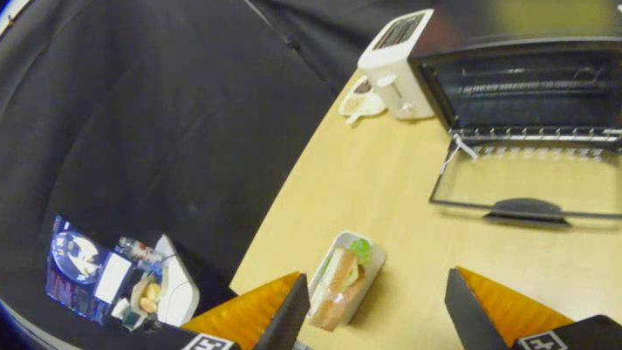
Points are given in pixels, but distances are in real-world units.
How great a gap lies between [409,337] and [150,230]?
90.2cm

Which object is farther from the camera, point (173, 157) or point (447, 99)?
point (173, 157)

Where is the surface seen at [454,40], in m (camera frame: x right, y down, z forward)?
(0.170, -0.196, 0.279)

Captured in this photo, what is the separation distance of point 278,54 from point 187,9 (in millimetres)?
409

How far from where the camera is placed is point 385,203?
432 millimetres

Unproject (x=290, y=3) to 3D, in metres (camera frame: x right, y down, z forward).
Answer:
(-0.110, -0.637, 0.758)

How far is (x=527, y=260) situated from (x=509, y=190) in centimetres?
11.5

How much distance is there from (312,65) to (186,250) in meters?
0.91

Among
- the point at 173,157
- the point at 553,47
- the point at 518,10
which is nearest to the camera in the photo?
the point at 553,47

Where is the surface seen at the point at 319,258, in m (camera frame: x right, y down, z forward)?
(0.009, 0.156, 0.440)

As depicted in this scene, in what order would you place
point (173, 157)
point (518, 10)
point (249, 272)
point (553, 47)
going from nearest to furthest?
point (553, 47), point (518, 10), point (249, 272), point (173, 157)

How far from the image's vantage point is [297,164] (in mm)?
673

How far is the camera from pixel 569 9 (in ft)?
0.55

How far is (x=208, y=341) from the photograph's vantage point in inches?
2.86

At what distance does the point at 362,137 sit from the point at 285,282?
0.49m

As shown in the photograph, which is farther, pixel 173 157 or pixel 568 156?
pixel 173 157

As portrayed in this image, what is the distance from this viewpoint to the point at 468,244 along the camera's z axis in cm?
30.1

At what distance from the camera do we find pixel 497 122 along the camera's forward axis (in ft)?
1.12

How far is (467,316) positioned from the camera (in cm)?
9.6

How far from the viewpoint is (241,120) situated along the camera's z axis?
92.1 cm

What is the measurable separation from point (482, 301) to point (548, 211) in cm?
26.0

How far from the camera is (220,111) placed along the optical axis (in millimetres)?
876

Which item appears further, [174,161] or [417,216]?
[174,161]
